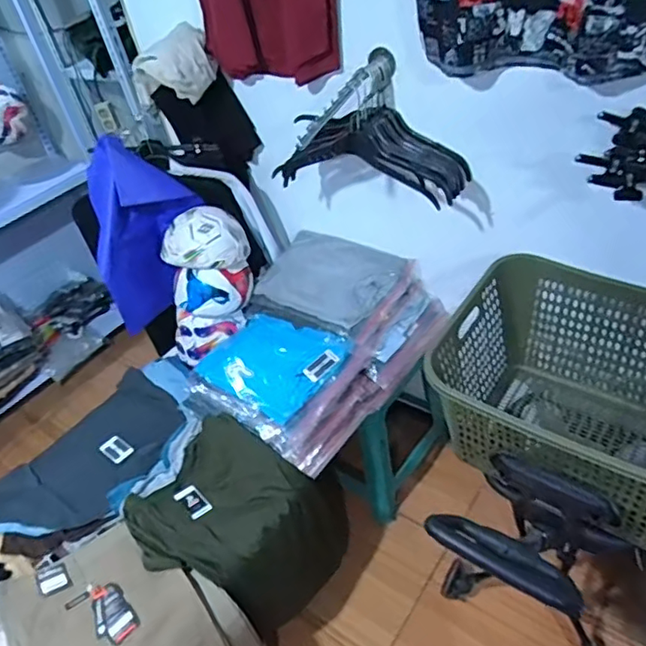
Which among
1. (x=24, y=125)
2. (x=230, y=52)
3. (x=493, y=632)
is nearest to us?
(x=230, y=52)

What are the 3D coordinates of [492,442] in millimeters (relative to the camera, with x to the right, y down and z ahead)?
(313, 222, 1054)

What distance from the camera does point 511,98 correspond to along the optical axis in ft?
3.32

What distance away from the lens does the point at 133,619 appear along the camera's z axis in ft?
3.37

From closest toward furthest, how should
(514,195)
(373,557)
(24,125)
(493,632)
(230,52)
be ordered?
1. (514,195)
2. (230,52)
3. (493,632)
4. (373,557)
5. (24,125)

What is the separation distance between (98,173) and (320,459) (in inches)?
33.73

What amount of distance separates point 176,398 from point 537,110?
1053 mm

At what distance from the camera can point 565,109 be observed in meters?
0.95

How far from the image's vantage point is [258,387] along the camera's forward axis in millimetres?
1319

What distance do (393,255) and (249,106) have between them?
519 millimetres

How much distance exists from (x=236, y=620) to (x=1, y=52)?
209.6 cm

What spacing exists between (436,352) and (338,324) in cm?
30.9

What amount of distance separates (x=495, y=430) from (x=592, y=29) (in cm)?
65.0

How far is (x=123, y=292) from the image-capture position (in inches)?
56.40

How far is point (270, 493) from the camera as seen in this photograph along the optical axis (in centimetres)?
125.0

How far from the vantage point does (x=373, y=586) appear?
1561 millimetres

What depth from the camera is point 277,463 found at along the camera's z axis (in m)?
1.27

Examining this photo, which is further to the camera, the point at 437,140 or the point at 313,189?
the point at 313,189

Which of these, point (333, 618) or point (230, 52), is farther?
point (333, 618)

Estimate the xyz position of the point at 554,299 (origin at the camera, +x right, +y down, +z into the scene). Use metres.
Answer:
(0.496, -0.051, 1.221)

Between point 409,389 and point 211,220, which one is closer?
point 211,220

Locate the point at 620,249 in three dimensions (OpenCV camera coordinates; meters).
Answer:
(0.578, -0.142, 1.109)

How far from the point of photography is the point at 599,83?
2.859ft
